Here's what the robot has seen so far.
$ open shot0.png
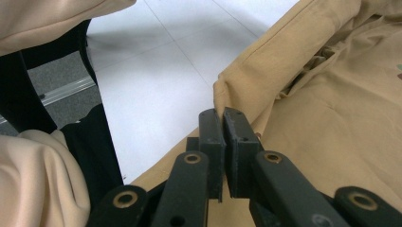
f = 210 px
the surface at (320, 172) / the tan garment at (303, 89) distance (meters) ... 0.082
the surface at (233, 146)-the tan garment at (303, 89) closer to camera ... surface at (233, 146)
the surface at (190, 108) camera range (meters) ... 0.206
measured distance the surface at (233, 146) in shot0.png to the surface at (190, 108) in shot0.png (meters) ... 0.131
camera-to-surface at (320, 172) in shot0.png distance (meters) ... 0.153
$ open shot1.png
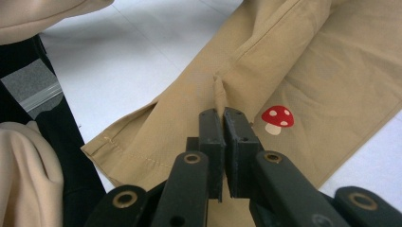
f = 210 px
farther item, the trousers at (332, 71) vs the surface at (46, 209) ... surface at (46, 209)
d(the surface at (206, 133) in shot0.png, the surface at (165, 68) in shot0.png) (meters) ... 0.175
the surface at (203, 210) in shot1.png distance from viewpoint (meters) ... 0.050
